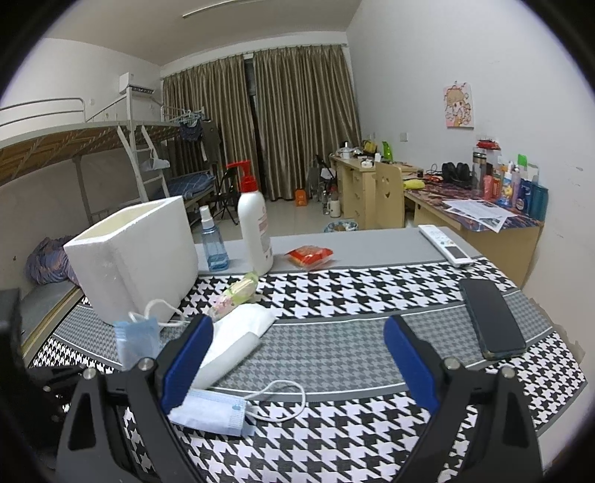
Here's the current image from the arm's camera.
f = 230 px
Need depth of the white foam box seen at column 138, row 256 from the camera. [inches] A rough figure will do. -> The camera is 10 inches from the white foam box seen at column 138, row 256.
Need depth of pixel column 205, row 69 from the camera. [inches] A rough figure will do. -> The camera is 109 inches from pixel column 205, row 69.
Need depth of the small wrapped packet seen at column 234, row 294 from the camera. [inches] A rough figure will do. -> The camera is 12 inches from the small wrapped packet seen at column 234, row 294.
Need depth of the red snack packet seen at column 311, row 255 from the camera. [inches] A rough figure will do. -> The camera is 16 inches from the red snack packet seen at column 311, row 255.
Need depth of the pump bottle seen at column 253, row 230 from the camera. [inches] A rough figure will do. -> The camera is 14 inches from the pump bottle seen at column 253, row 230.
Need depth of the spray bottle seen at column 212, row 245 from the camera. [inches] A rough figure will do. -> The camera is 16 inches from the spray bottle seen at column 212, row 245.
